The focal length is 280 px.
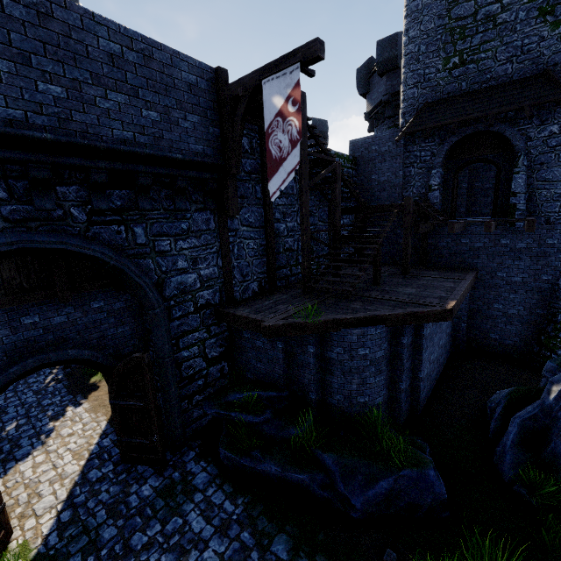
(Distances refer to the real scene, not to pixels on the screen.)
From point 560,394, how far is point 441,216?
340 inches

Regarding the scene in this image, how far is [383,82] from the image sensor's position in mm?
18594

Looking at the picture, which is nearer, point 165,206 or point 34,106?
point 34,106

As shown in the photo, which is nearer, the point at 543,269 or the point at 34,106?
the point at 34,106

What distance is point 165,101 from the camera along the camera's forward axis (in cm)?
686

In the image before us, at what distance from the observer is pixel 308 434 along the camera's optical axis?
7098mm

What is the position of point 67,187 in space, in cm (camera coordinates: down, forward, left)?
(-197, 593, 451)

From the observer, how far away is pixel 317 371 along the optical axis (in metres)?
8.35

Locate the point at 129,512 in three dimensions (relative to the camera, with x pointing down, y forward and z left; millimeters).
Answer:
(5621, 6801, 3666)

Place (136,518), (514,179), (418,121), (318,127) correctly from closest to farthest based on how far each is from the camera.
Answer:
(136,518) < (514,179) < (418,121) < (318,127)

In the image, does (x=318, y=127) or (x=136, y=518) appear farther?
(x=318, y=127)

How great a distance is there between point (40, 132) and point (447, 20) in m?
16.3

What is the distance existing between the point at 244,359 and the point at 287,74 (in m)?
8.19

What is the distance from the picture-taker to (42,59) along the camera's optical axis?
5.09m

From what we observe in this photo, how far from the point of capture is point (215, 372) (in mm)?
9492

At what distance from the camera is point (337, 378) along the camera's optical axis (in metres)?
8.15

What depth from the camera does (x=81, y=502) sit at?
23.3 feet

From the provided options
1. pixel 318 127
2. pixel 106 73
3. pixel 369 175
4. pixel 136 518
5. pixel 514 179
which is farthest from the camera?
pixel 318 127

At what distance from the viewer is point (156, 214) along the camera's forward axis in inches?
293

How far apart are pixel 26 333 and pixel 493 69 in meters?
18.6

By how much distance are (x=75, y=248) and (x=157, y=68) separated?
4.62 m

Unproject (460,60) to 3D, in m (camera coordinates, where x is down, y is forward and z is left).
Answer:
(-9.69, 12.33, -7.92)

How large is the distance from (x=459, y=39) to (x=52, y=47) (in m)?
15.3
